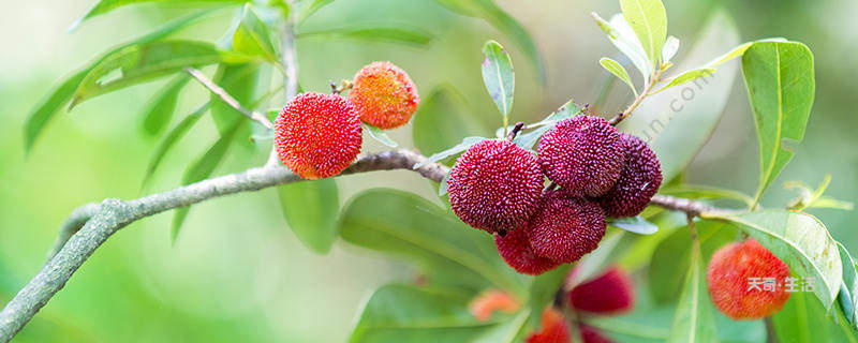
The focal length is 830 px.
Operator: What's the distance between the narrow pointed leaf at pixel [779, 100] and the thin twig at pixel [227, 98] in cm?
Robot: 14.6cm
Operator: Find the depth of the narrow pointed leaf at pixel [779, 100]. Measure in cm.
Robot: 21.9cm
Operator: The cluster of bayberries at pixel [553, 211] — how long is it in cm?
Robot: 4.7cm
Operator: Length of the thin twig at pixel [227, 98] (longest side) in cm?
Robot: 2.8cm
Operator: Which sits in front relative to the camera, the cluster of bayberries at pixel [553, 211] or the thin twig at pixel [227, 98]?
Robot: the cluster of bayberries
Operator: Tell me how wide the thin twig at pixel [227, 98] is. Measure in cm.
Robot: 0.2cm
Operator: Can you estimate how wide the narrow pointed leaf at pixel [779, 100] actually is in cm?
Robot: 1.6cm
